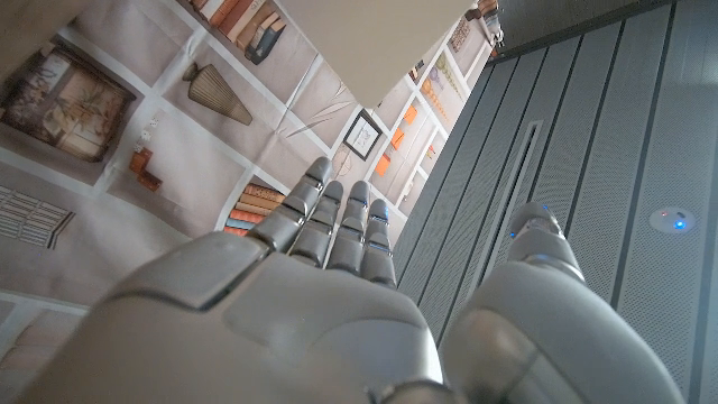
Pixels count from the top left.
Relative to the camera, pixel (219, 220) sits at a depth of 53.9 cm.
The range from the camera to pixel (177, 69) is 46.9 cm.
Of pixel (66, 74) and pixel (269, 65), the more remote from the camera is pixel (269, 65).
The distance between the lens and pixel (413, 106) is 84.0 cm.
